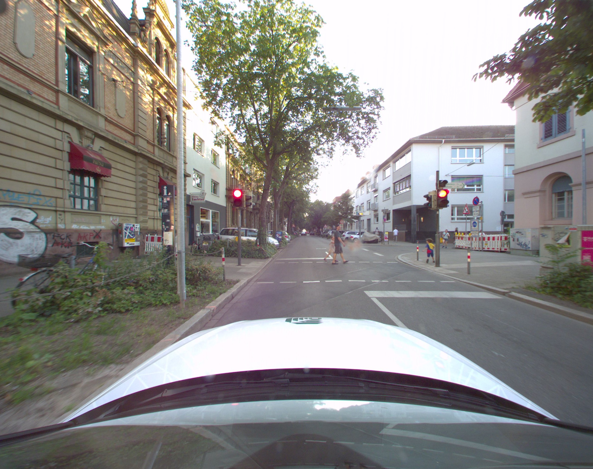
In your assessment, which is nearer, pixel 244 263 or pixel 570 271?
pixel 570 271

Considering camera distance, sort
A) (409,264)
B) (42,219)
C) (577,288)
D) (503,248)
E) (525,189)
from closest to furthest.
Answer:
(577,288) < (42,219) < (409,264) < (525,189) < (503,248)

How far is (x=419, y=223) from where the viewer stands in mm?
26969

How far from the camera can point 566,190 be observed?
10366mm

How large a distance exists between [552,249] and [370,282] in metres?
4.60

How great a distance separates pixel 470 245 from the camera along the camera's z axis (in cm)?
1611

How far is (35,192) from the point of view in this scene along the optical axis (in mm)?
6807

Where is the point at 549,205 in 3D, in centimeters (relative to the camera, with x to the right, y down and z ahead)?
(1226, -136, 1091)

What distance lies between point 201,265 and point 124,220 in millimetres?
6797

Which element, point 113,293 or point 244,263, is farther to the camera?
point 244,263

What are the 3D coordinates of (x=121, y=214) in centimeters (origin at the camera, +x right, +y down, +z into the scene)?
(-807, -85, 1002)

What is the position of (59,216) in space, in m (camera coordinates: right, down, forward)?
(-8.11, -0.55, 7.47)

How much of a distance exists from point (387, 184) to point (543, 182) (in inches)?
784

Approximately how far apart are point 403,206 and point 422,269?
61.9 feet

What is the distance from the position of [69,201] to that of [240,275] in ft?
21.4

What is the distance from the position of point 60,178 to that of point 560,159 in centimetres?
2016

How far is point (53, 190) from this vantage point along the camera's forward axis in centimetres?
728

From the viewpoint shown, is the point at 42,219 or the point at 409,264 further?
the point at 409,264

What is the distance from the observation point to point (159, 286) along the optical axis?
4.95 m

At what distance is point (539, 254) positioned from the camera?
601 centimetres

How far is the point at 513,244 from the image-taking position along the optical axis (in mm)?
11999

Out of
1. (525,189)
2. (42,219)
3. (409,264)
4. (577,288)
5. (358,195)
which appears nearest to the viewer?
(577,288)

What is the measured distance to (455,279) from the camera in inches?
276
